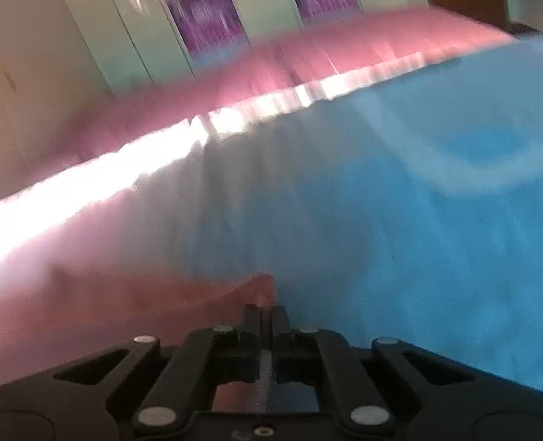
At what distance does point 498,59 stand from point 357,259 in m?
0.305

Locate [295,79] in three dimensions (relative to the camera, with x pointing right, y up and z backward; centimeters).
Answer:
(7.6, 46.1, -111.8)

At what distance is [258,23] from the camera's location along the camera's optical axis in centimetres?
211.1

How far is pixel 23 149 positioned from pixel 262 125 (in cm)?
146.5

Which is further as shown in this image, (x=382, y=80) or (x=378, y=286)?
(x=382, y=80)

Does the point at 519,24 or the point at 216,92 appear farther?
the point at 519,24

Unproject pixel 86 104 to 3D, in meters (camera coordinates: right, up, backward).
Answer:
(-1.118, 0.715, -1.920)

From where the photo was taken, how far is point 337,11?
2080mm

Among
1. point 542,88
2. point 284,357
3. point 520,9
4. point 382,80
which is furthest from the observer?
point 520,9

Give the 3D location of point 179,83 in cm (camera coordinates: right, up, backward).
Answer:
(-62.7, 94.2, -229.9)

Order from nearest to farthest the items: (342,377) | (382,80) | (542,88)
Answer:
(342,377), (542,88), (382,80)

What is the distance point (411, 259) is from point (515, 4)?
3.503 metres

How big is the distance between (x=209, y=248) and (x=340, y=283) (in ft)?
0.329

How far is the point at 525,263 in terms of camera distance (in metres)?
0.155

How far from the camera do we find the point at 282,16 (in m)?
2.091

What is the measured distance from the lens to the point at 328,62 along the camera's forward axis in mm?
1151

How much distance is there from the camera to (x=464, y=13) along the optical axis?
2.331m

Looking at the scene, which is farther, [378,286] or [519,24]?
[519,24]

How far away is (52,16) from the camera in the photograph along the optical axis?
1.690 m

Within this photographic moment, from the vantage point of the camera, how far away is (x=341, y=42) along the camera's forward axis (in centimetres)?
131.5

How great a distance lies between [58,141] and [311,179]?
5.747 ft

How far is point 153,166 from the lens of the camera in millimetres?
360

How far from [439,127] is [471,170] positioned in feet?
0.200
